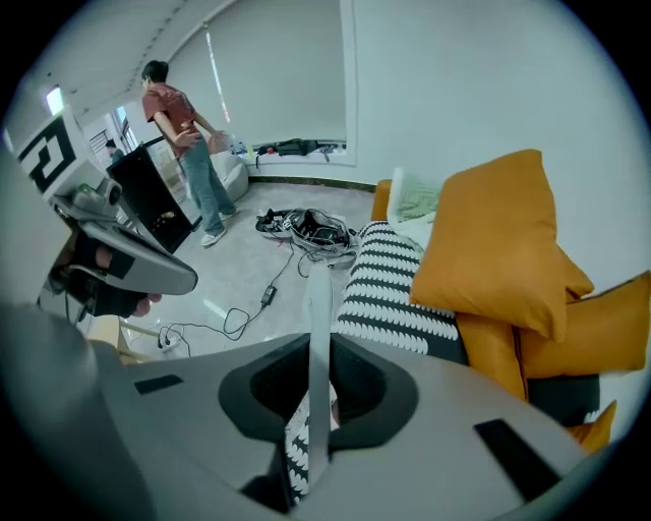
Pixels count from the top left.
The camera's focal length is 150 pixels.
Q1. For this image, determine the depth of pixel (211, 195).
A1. roughly 114.9 centimeters

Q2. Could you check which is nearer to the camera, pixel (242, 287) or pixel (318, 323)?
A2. pixel (318, 323)

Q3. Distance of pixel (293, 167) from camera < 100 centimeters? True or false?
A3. false

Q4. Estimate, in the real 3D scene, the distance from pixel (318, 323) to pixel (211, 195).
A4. roughly 157.3 centimeters

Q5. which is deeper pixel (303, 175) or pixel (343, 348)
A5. pixel (303, 175)

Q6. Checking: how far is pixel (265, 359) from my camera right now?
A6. roughly 6.3 centimeters

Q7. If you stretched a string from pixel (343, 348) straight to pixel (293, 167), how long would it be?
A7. roughly 203.4 centimeters

